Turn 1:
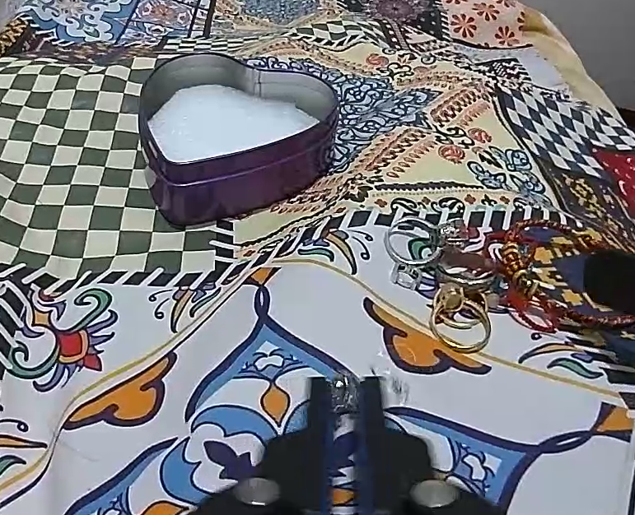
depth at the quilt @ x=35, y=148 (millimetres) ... 231
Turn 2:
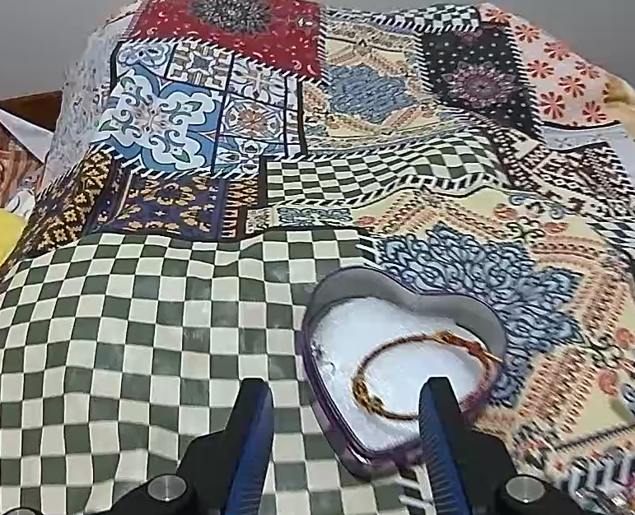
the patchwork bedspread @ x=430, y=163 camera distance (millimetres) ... 388
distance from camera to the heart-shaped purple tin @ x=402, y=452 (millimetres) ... 203
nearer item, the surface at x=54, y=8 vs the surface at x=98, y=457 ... surface at x=98, y=457
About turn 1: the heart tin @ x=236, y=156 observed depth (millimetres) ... 206
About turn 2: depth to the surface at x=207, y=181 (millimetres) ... 405
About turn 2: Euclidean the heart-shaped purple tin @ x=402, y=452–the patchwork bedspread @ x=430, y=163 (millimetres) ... 248
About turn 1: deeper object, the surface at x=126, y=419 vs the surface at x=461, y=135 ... surface at x=461, y=135
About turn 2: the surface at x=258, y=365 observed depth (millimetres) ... 253
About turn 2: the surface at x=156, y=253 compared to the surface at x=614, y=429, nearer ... surface at x=614, y=429
